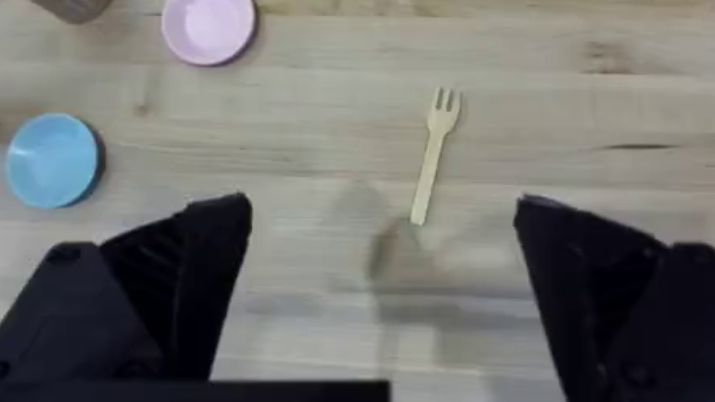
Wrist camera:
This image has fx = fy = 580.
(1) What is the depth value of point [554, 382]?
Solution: 0.439m
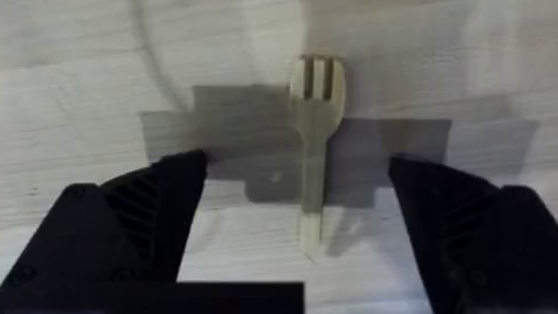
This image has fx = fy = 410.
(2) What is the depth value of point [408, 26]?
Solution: 0.167m
